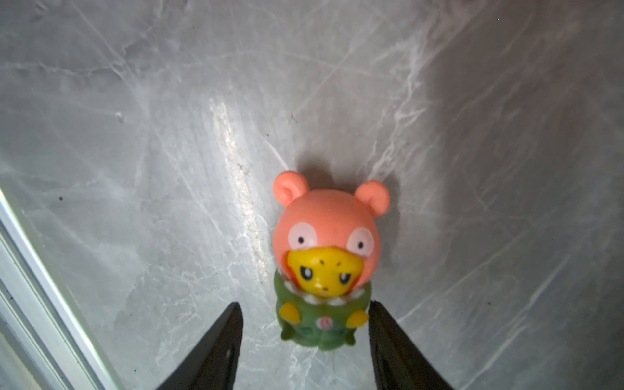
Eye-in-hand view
What is the depth separation between the pink bear near [326, 236] and point [202, 194], the farther of the two (cm)?

3.8

Determine whether point [318, 186] or point [285, 244] is closer to the camera.

point [285, 244]

distance camera point [307, 329]
Give it in cm.

8.0

Point [564, 121] or point [111, 297]: which one is farther away from the camera?

point [111, 297]

From the camera's point of view, is point [400, 162] more than 20 centimetres away?

no

